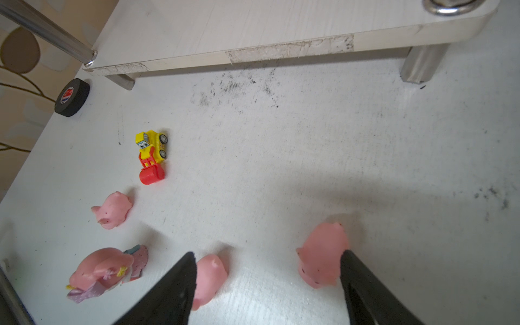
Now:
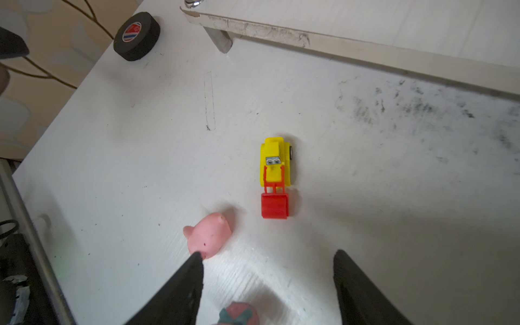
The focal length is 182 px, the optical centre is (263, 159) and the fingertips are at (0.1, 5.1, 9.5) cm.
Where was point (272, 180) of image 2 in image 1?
[145, 158]
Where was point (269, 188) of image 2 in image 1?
[146, 163]
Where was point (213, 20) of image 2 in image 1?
[100, 70]
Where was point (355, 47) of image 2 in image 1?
[163, 63]
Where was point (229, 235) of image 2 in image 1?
[130, 206]
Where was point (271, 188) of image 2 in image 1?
[147, 163]
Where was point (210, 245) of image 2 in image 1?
[110, 212]
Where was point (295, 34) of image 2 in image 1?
[137, 65]
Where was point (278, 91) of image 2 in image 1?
[160, 103]
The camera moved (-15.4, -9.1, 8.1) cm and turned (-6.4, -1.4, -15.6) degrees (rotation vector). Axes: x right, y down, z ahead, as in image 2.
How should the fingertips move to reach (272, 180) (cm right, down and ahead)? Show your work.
Match in image 1: (145, 158)
Lens distortion: small
Without the rotation = (145, 158) rotated by (6.4, 1.4, 15.6) degrees = (157, 107)
Disparity in x = 157 - 272 = -115 px
Pixels from centre = 157 - 263 = -106 px
Depth = (focal length × move right - pixels from centre × move ahead) / disparity = (182 × (-15.4) - (-106) × 8.1) / (-115) = (-2802.8 - (-858.6)) / (-115) = -1944.2 / (-115) = 16.9 cm
Right of the camera ≈ 0.8 cm
Down from the camera ≈ 1.8 cm
Offset = (right, down, depth) - fingertips = (0.8, 1.8, 16.9) - (0.1, 5.1, 9.5) = (0.7, -3.3, 7.4) cm
If I closed now, would that point be between the fingertips? no
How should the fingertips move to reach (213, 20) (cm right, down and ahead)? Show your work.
Match in image 1: (100, 70)
Lens distortion: small
Without the rotation = (100, 70) rotated by (6.4, 1.4, 15.6) degrees = (130, 2)
Disparity in x = 130 - 213 = -83 px
Pixels from centre = 130 - 263 = -133 px
Depth = (focal length × move right - pixels from centre × move ahead) / disparity = (182 × (-15.4) - (-133) × 8.1) / (-83) = (-2802.8 - (-1077.3)) / (-83) = -1725.5 / (-83) = 20.8 cm
Right of the camera ≈ -5.8 cm
Down from the camera ≈ -14.8 cm
Offset = (right, down, depth) - fingertips = (-5.8, -14.8, 20.8) - (0.1, 5.1, 9.5) = (-5.9, -19.9, 11.3) cm
If I closed now, would that point be between the fingertips? no
